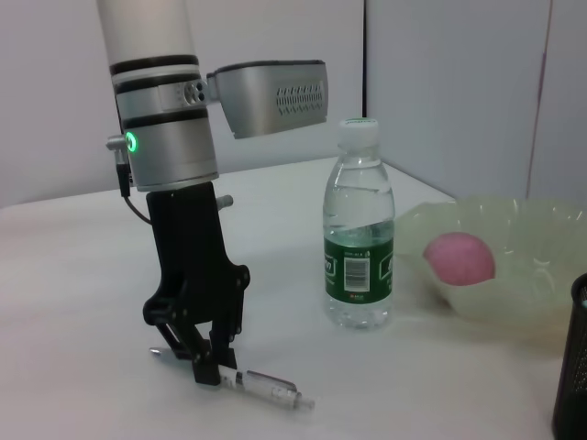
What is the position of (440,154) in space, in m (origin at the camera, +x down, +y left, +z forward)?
(-0.095, -0.201, 0.794)

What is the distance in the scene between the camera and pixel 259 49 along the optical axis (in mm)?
878

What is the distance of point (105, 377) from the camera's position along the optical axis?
0.443m

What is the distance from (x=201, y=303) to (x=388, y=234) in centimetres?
16.4

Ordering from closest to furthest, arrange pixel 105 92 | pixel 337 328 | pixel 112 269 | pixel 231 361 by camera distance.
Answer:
1. pixel 231 361
2. pixel 337 328
3. pixel 112 269
4. pixel 105 92

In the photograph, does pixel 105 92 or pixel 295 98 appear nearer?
pixel 295 98

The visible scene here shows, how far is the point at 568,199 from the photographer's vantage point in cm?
58.4

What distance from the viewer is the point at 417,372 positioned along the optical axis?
43.4 centimetres

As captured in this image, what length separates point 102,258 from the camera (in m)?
0.647

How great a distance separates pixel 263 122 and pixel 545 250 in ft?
1.199

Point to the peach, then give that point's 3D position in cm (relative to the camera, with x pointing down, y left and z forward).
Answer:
[459,258], at (3.3, -14.2, 49.6)

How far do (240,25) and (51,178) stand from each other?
37.0 centimetres

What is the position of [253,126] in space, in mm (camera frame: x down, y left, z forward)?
(-60, 29, 352)

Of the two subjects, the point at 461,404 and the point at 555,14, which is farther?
the point at 555,14

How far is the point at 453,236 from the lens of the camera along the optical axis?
1.698ft

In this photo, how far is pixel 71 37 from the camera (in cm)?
79.9

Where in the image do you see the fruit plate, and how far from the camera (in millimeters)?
(514, 303), 446 millimeters

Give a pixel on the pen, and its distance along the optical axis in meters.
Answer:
(261, 386), 0.415 meters

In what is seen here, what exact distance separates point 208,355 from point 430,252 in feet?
0.743

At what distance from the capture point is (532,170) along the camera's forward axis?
2.051ft
